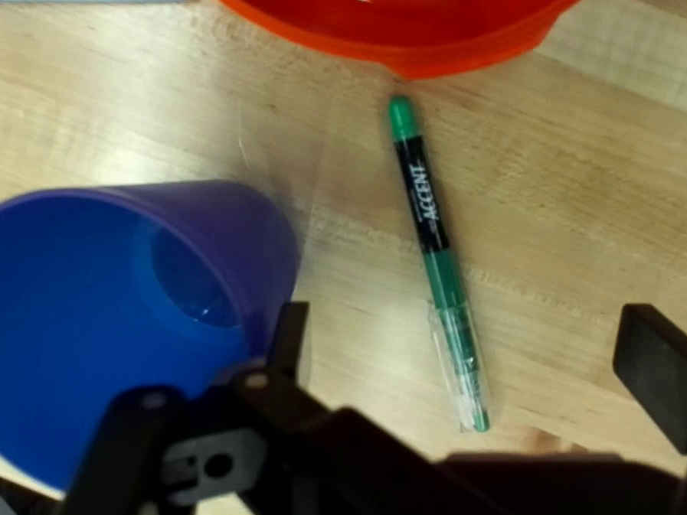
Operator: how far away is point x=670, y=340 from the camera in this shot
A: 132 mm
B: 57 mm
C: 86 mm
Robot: A
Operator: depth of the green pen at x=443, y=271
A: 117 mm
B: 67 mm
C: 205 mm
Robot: C
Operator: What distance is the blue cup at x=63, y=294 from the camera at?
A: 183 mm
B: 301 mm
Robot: A
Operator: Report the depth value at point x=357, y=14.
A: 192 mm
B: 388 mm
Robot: A
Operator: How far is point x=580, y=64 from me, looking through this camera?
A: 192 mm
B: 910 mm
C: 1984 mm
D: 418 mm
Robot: A
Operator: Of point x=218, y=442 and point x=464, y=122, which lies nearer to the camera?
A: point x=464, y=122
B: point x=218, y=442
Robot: B
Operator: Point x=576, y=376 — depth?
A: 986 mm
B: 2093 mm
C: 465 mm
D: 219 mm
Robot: D
